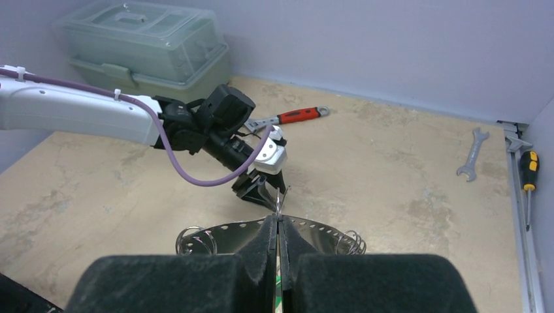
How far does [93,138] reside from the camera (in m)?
0.746

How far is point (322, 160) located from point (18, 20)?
31.51 inches

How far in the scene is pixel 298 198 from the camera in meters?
0.586

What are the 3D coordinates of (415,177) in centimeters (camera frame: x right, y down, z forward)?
(28.4, 3.5, 60.1)

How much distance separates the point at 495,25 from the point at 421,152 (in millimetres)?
292

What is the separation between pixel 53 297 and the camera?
1.615 ft

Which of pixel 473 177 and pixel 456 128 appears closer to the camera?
pixel 473 177

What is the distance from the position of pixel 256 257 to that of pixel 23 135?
93.1 cm

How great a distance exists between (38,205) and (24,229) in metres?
0.059

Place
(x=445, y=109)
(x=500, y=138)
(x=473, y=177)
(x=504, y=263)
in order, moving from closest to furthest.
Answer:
1. (x=504, y=263)
2. (x=473, y=177)
3. (x=500, y=138)
4. (x=445, y=109)

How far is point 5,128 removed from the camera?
12.11 inches

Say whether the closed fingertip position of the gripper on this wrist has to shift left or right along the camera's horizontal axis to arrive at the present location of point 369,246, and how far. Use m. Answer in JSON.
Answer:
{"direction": "right", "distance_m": 0.160}

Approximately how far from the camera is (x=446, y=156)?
2.066ft

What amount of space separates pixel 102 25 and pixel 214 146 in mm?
521

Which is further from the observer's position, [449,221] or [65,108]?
[449,221]

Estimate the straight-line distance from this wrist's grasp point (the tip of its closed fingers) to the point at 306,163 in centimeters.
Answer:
50.0

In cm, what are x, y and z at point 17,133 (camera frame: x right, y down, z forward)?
(-67.8, -6.9, 71.7)

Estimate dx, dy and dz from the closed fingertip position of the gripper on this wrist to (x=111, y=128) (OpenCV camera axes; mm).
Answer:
(-224, -68, 224)

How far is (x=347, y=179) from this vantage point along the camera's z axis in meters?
0.609

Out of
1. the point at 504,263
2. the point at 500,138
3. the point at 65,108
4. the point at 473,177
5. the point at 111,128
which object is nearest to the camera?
the point at 65,108

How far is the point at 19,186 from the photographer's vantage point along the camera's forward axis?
25.84 inches

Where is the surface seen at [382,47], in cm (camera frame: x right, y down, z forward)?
(24.5, -27.7, 68.9)

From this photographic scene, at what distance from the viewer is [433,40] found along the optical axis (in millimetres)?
635

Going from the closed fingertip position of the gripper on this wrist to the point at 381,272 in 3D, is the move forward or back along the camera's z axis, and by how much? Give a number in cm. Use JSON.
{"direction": "back", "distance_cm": 11.5}

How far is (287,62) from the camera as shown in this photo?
32.39 inches

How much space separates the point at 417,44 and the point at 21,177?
99.0cm
